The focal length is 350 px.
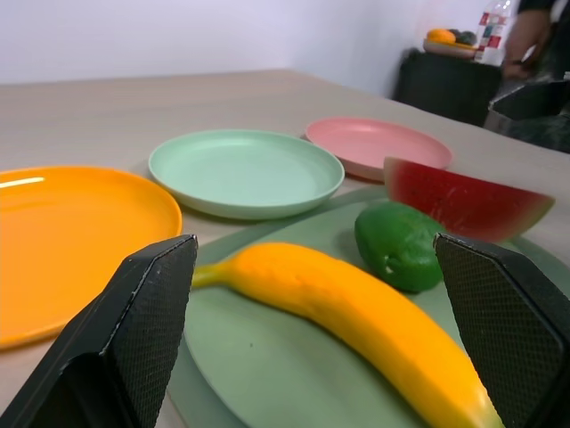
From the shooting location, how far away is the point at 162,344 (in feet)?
0.25

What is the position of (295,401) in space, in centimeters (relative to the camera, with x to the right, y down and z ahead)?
(0.5, 9.0, 16.9)

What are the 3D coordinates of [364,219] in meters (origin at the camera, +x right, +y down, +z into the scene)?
(0.058, 0.003, 0.258)

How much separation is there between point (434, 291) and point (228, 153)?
0.911 feet

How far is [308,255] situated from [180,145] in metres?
0.26

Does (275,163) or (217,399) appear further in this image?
(275,163)

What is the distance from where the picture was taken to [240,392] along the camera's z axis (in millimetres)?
170

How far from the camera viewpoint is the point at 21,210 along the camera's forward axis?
27.9 centimetres

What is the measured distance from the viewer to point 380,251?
0.23 meters

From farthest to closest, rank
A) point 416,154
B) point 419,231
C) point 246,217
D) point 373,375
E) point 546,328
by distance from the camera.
point 416,154 > point 246,217 > point 419,231 > point 373,375 > point 546,328

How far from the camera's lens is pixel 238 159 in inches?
16.28

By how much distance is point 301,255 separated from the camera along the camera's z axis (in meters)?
0.22

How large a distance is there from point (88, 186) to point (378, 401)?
0.947 feet

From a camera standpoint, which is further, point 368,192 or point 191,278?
point 368,192

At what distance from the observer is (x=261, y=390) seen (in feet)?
0.57

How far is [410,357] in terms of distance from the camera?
0.16 m

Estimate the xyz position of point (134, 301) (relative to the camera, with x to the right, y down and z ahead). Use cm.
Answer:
(-2.8, 1.6, 6.4)

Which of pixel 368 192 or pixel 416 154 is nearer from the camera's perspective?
pixel 368 192

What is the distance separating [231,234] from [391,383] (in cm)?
15.8

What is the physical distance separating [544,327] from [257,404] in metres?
0.14

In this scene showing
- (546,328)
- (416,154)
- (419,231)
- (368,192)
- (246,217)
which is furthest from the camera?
(416,154)

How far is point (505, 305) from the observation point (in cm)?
7.0

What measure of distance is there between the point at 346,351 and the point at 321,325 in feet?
0.07
